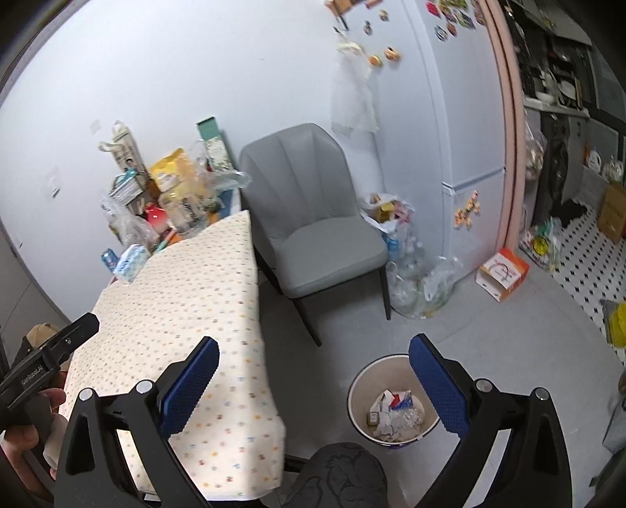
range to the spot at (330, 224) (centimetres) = 108.4
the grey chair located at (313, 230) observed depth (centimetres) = 108.8
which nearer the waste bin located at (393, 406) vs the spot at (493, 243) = waste bin located at (393, 406)
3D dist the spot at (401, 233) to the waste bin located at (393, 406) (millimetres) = 774
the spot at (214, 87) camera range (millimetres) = 801
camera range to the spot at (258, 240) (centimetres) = 123.2
